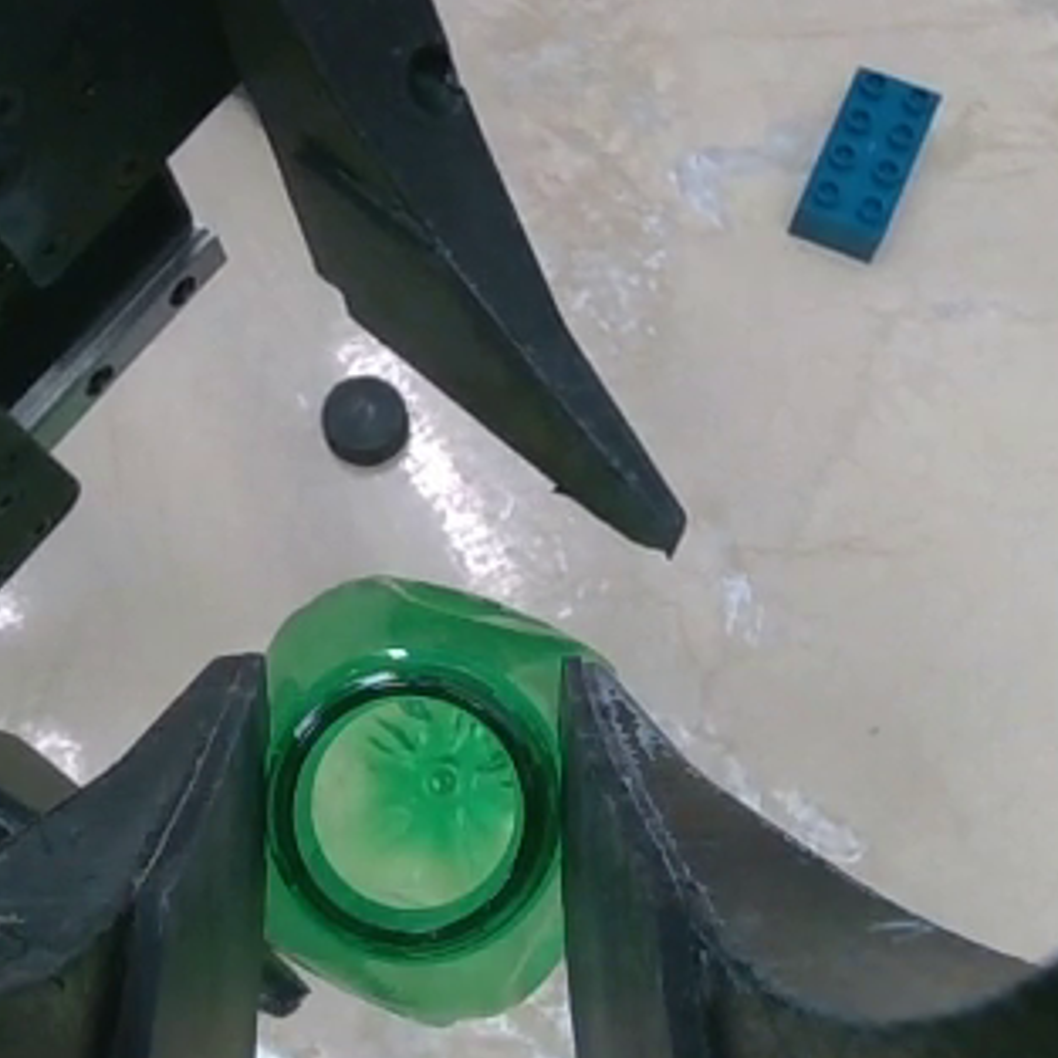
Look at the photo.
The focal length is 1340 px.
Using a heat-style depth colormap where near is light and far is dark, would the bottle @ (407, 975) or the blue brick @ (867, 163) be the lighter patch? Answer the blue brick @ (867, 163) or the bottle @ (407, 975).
The bottle
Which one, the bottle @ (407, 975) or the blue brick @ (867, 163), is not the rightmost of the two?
The bottle
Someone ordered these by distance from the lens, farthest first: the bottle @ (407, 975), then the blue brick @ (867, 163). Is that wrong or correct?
Wrong
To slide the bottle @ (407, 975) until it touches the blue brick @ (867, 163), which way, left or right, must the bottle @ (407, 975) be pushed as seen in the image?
Right
